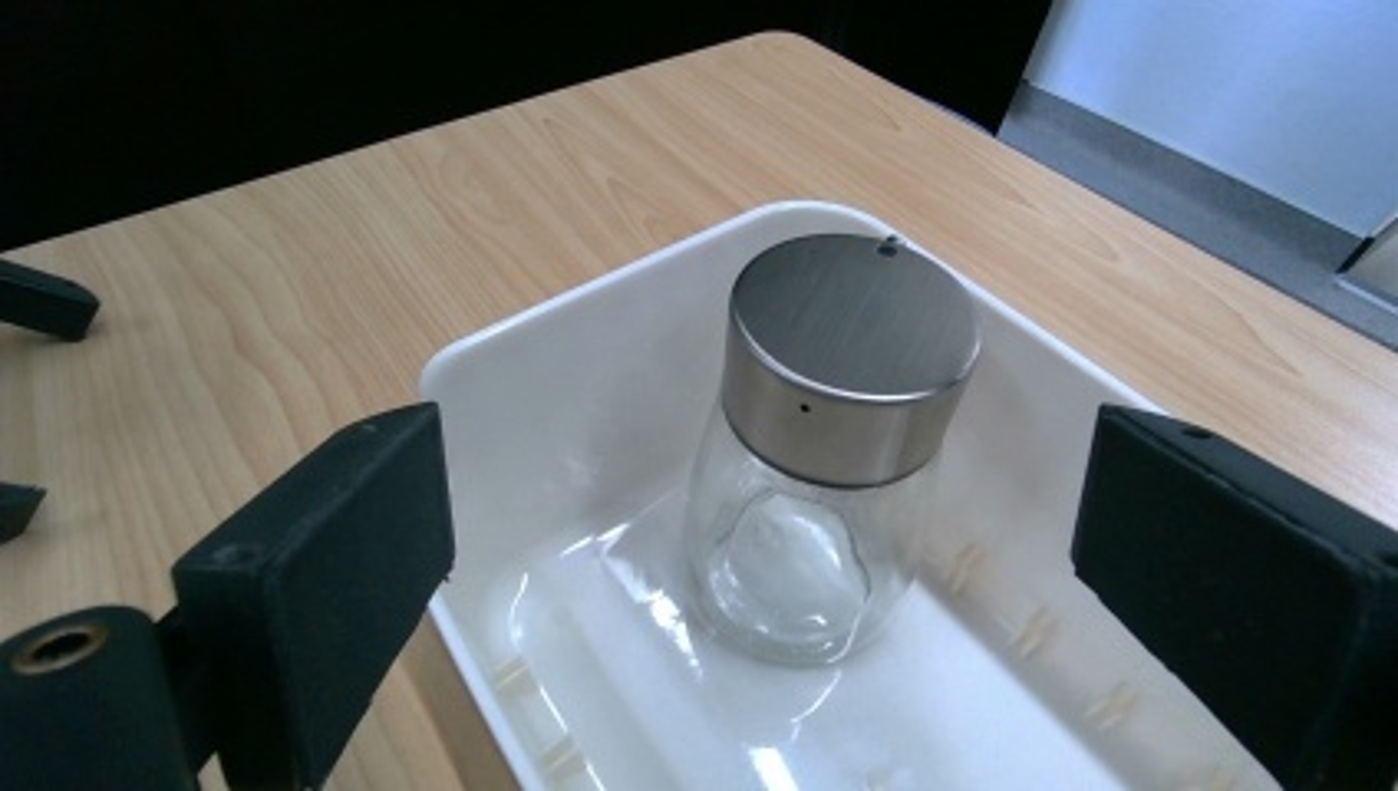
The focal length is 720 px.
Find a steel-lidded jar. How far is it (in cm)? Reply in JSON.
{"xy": [852, 351], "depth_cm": 13.4}
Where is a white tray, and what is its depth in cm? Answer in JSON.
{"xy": [1007, 693], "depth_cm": 19.7}
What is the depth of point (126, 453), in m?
0.249
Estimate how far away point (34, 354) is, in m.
0.280
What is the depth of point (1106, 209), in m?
0.361
